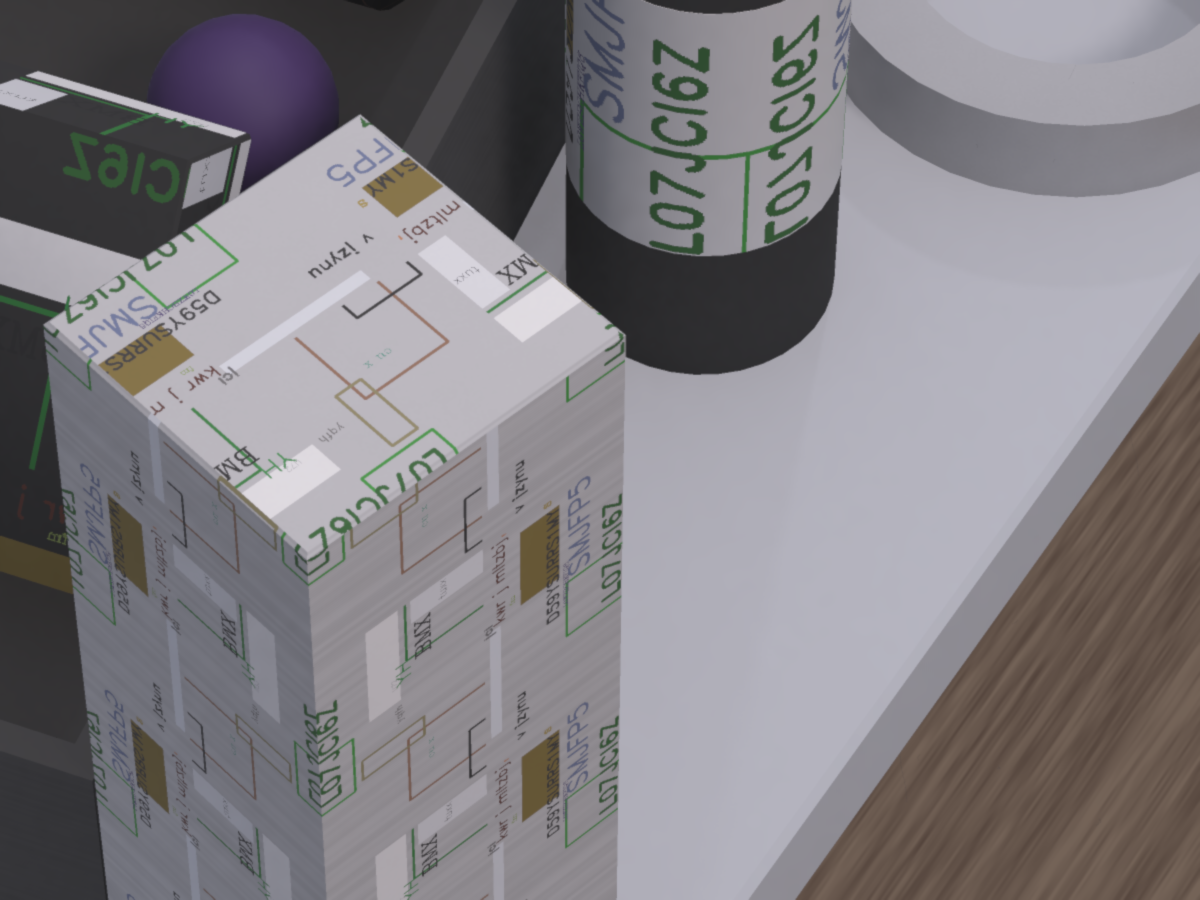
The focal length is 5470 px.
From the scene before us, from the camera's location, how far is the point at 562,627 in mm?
982

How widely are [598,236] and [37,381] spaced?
0.13 m

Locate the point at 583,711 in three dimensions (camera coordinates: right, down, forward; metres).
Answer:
(-0.003, 0.048, 1.008)

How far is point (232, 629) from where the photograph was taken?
37.18 inches

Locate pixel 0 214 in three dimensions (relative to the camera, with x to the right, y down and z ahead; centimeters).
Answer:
(-12.2, -4.8, 111.8)

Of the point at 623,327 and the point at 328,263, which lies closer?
the point at 328,263

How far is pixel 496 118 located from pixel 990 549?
0.14 m

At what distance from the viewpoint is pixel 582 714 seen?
1.01 meters

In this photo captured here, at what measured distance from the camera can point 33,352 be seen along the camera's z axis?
3.679 feet

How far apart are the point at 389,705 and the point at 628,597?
0.699 ft

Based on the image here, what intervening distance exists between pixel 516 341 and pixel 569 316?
0.035 ft

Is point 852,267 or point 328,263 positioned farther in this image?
point 852,267

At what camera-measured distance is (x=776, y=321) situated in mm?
1193

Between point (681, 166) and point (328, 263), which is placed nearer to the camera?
point (328, 263)

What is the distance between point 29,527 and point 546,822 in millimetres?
159

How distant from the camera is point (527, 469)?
0.94 metres

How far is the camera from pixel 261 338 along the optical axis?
93.2 centimetres

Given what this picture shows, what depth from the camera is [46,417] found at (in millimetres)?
1124

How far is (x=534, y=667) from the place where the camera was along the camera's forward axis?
3.227 feet

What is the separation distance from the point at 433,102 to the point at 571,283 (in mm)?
75

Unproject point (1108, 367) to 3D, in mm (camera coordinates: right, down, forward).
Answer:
(112, -18, 1202)
